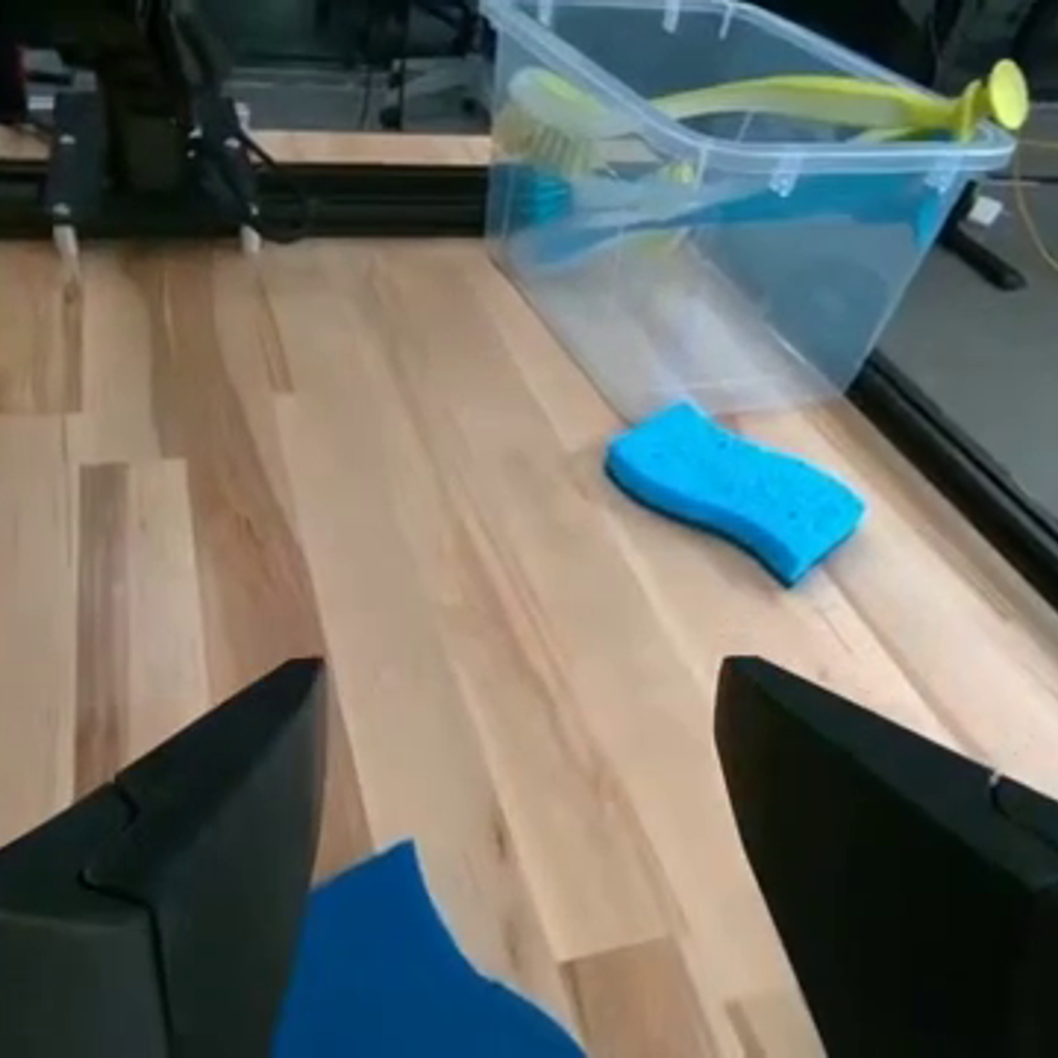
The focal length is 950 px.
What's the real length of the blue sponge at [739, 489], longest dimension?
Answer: I'd put the blue sponge at [739, 489] at 10.5 cm.
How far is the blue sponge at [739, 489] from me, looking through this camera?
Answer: That's 42.9 cm.
